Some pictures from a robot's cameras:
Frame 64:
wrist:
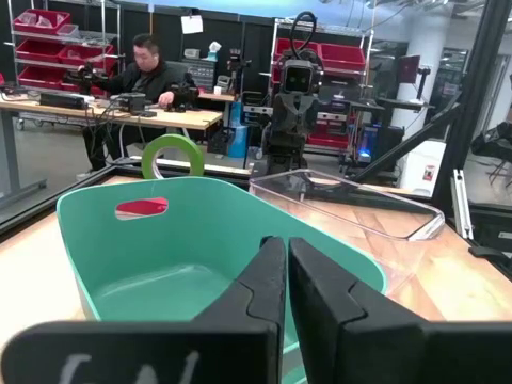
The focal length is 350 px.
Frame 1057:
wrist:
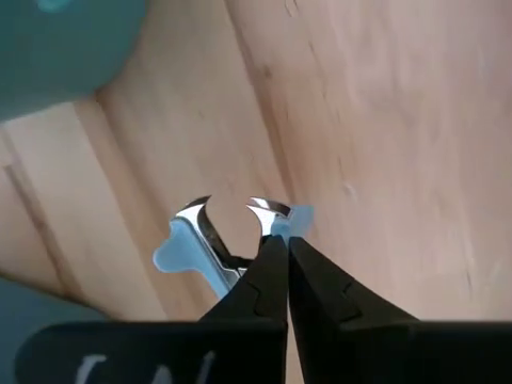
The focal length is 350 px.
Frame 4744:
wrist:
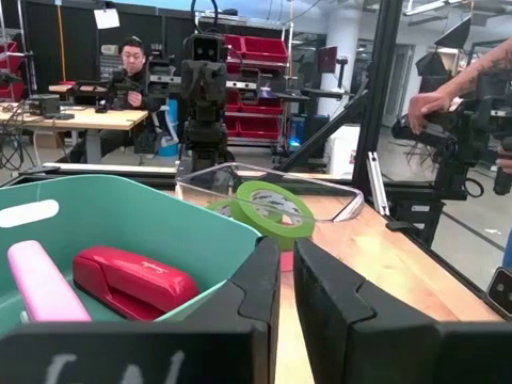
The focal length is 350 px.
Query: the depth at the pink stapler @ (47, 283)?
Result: Roughly 0.28 m.
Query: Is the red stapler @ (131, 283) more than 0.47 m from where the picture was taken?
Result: Nope
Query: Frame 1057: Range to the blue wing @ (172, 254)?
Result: Somewhere near 0.13 m.
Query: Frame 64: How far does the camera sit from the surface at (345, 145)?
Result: The camera is 4.65 m from the surface at (345, 145).
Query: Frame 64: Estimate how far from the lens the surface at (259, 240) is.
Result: About 0.37 m from the camera.
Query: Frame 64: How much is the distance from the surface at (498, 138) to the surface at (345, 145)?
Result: 3.81 m
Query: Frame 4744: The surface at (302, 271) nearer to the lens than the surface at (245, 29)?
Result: Yep
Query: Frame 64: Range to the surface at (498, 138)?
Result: It's 0.91 m away.
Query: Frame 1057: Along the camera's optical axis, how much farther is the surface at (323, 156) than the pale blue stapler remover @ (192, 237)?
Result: It's 0.06 m deeper.
